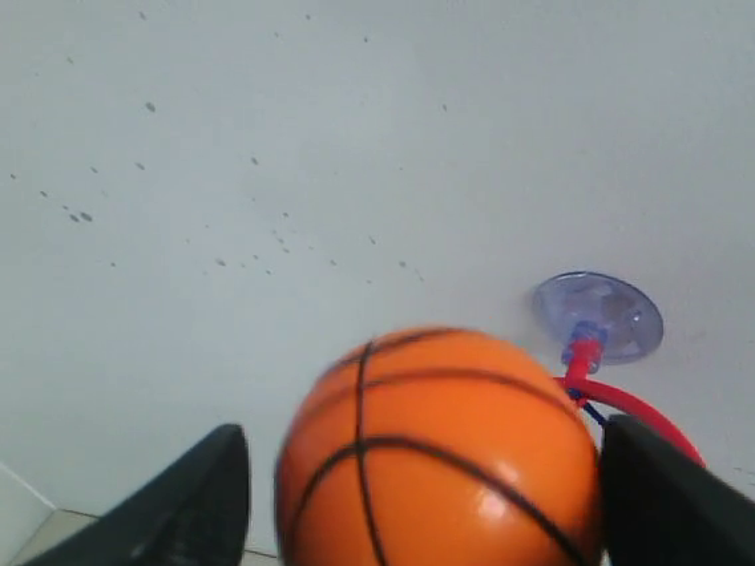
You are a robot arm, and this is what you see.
**Along the viewing direction, how far away is the orange ball @ [439, 485]? No need to be exact.**
roughly 9 cm

